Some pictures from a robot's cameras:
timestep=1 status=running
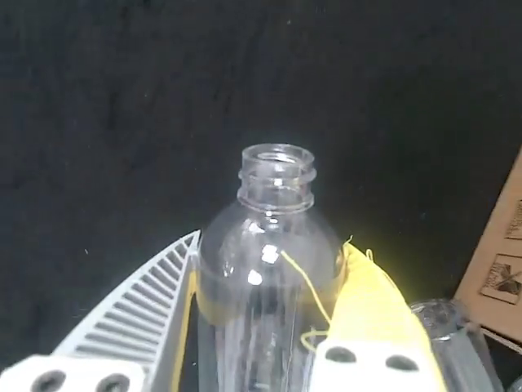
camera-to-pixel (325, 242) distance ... 10.8 cm
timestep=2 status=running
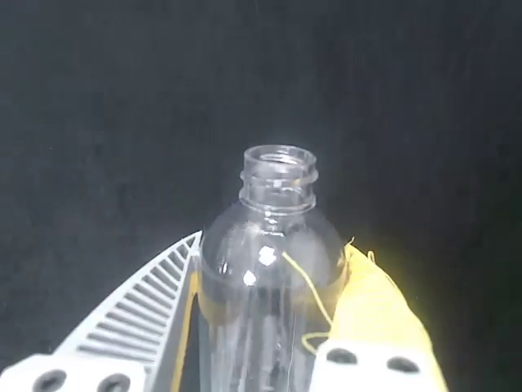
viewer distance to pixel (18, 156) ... 18.8 cm
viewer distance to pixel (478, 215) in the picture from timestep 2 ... 16.2 cm
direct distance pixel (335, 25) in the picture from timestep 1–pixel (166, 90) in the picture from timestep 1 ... 10.0 cm
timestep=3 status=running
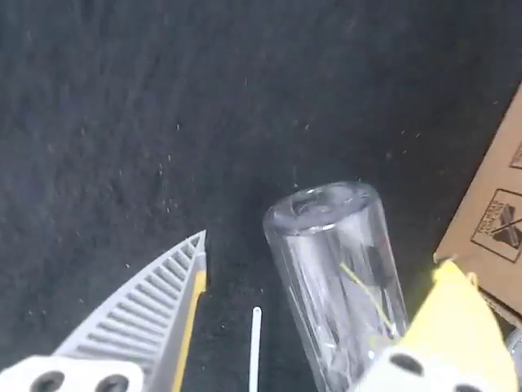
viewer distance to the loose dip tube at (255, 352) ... 16.5 cm
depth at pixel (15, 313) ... 15.4 cm
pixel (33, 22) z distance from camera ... 13.3 cm
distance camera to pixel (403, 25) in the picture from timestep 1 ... 21.0 cm
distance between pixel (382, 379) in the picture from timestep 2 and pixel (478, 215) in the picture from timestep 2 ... 11.9 cm
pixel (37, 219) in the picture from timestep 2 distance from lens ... 18.7 cm
